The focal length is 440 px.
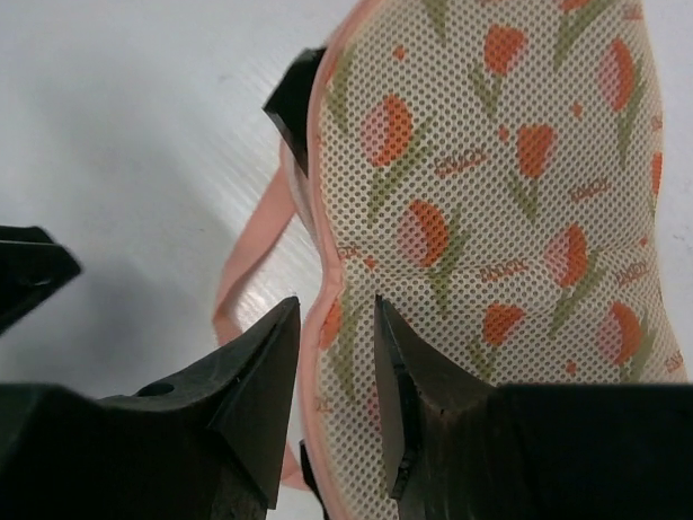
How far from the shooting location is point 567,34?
0.181m

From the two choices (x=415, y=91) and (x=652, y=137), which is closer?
(x=415, y=91)

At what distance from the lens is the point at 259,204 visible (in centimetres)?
24.5

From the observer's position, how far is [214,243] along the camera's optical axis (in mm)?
249

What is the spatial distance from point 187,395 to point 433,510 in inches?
1.62

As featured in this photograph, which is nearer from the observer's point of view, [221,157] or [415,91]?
[415,91]

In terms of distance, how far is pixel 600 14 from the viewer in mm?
183

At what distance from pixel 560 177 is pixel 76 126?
258mm

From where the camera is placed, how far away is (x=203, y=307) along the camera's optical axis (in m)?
0.250

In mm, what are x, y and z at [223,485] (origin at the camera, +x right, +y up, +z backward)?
(-20, -36, -71)

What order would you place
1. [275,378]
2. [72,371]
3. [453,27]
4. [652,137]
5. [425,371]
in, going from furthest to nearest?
1. [72,371]
2. [652,137]
3. [453,27]
4. [275,378]
5. [425,371]

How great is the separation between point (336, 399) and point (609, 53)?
0.621 feet

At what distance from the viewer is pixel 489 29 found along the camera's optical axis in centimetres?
17.9

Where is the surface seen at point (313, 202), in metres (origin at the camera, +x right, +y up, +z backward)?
(-0.014, 0.025, -0.193)

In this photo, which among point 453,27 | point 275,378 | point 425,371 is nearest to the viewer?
point 425,371

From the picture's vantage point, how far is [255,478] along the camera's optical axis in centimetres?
9.1

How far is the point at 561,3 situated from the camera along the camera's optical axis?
18.0cm

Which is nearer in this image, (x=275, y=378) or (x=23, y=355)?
(x=275, y=378)

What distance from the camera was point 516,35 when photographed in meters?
0.179

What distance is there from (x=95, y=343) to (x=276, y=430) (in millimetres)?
189

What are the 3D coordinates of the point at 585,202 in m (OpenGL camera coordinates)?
(0.106, 0.026, -0.195)

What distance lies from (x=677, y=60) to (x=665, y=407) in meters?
0.275

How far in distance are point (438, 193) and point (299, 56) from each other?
102 millimetres
